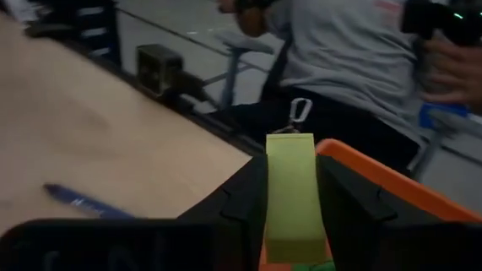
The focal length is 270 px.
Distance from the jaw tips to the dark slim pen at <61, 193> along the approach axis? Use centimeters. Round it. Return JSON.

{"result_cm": 6}

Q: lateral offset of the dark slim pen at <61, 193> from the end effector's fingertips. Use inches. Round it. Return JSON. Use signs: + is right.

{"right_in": -6}

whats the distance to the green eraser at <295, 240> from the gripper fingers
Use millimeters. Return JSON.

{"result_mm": 29}

